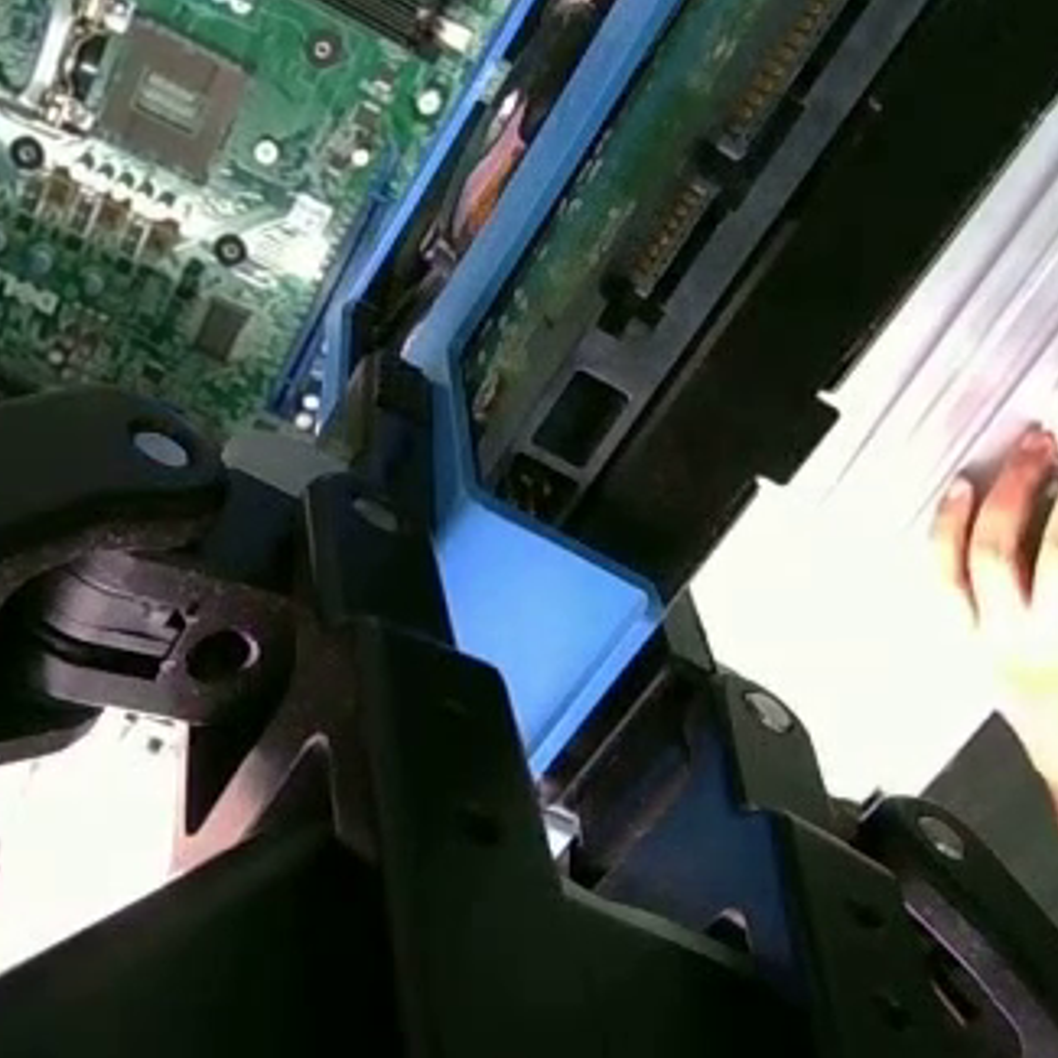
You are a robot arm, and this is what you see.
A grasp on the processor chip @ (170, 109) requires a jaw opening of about 4.0 centimetres.
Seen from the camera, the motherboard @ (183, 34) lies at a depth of 41.5 centimetres.
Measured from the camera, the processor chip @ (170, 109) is 42.5 centimetres away.
